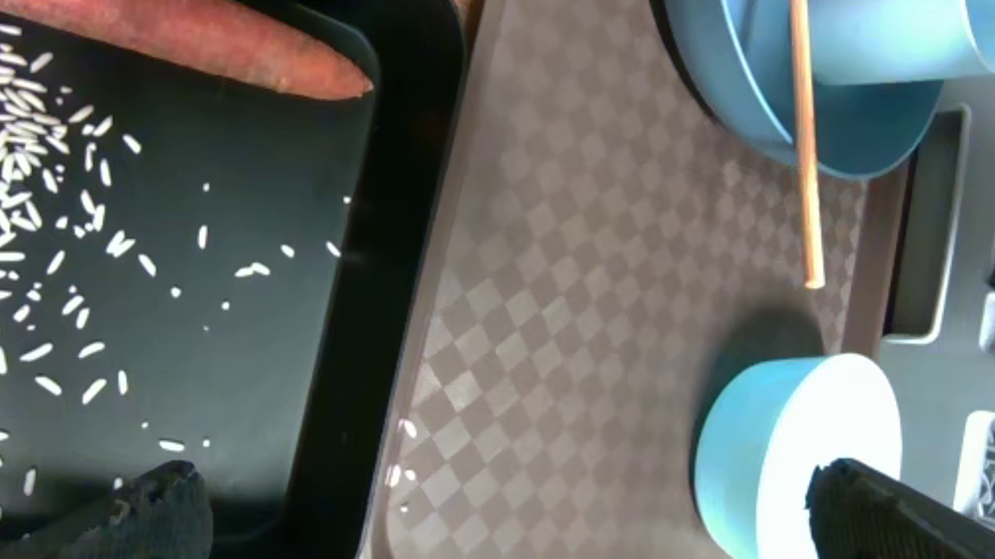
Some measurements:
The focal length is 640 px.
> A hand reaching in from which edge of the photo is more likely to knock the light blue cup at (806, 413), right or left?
Right.
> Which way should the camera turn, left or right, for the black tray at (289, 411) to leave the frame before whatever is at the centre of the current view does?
Right.
